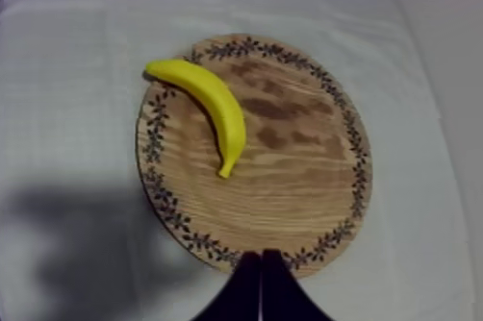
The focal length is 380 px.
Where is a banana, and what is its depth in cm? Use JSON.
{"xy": [179, 72], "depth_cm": 36.6}
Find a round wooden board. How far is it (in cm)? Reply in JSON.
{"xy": [287, 206], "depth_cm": 43.0}
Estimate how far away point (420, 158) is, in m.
0.565
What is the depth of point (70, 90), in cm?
34.2
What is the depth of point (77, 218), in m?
0.323
